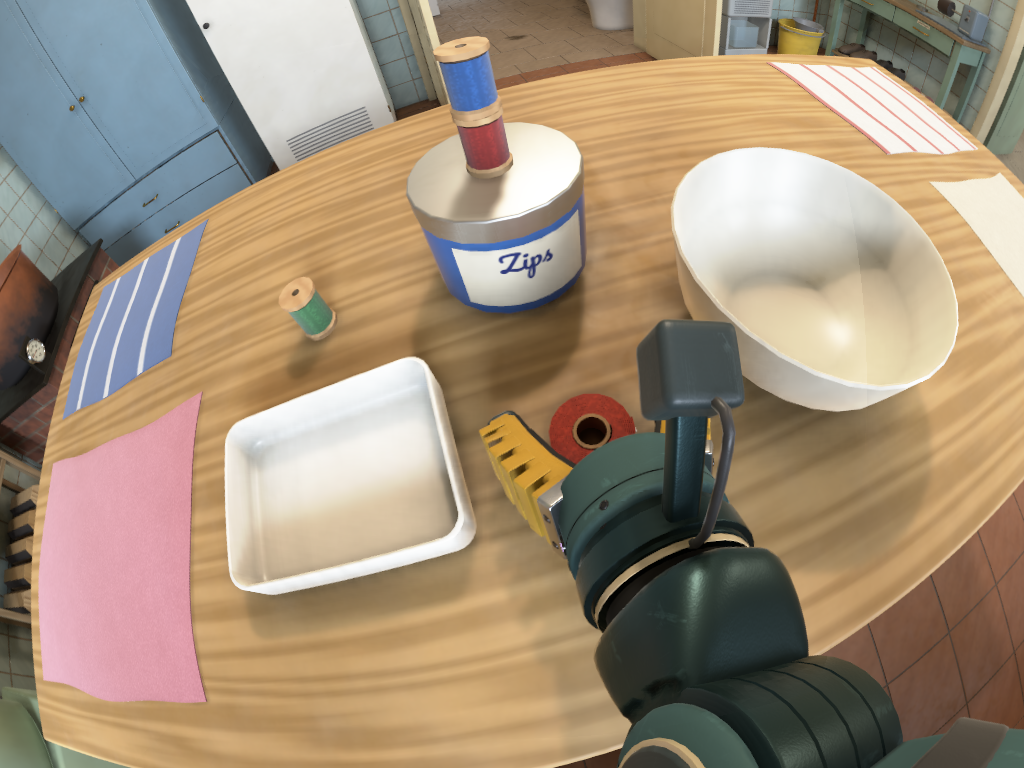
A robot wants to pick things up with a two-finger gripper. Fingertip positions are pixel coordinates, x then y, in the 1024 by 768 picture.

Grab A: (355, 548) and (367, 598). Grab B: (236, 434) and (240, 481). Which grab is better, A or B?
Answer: A

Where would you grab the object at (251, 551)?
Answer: [[318, 384], [342, 441]]

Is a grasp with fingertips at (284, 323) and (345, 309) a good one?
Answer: Yes

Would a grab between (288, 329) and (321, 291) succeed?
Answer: Yes

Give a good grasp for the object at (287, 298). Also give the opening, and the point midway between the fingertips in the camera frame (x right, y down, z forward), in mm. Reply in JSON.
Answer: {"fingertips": [[290, 337], [338, 295]], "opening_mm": 53, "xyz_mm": [-162, -55, 342]}

